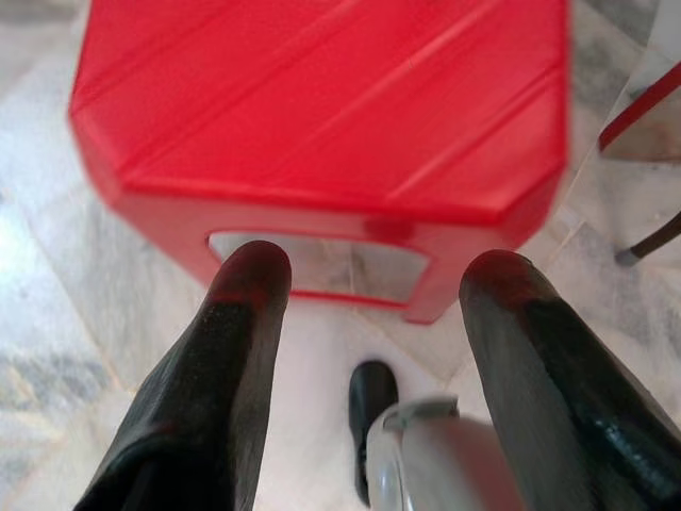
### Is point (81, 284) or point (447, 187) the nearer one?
Point (447, 187)

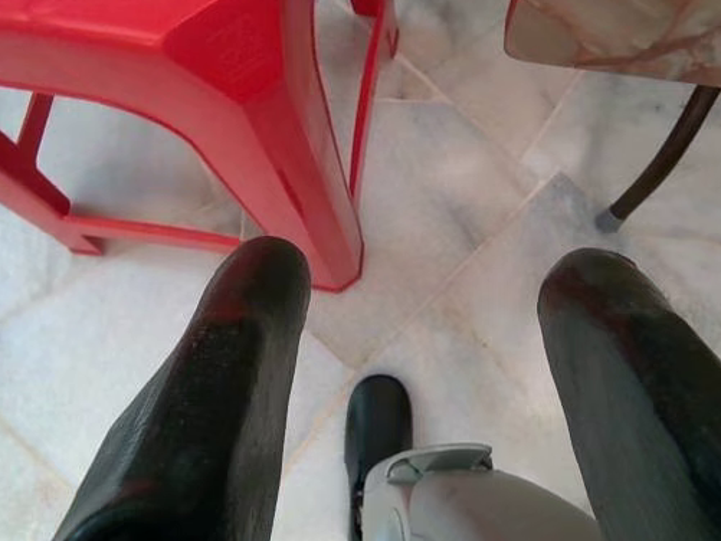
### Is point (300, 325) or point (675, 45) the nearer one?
Point (300, 325)

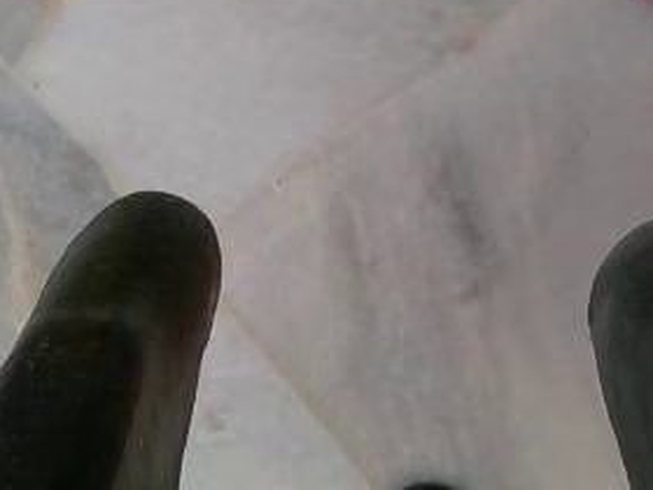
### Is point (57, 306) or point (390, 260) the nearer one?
Point (57, 306)

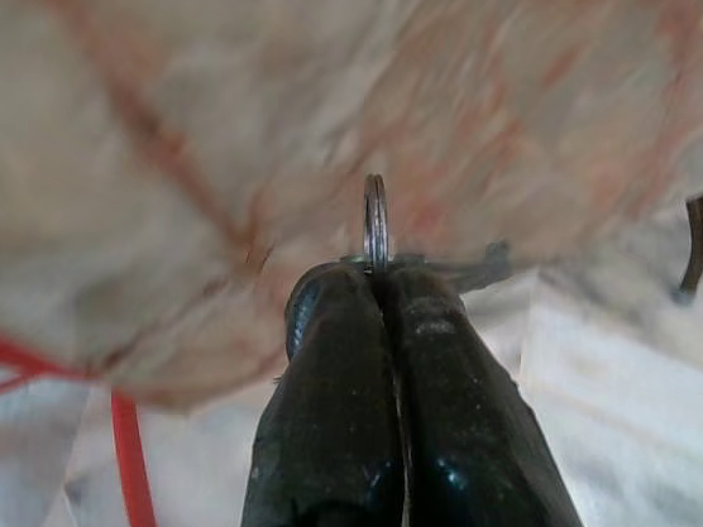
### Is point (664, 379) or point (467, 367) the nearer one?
Point (467, 367)

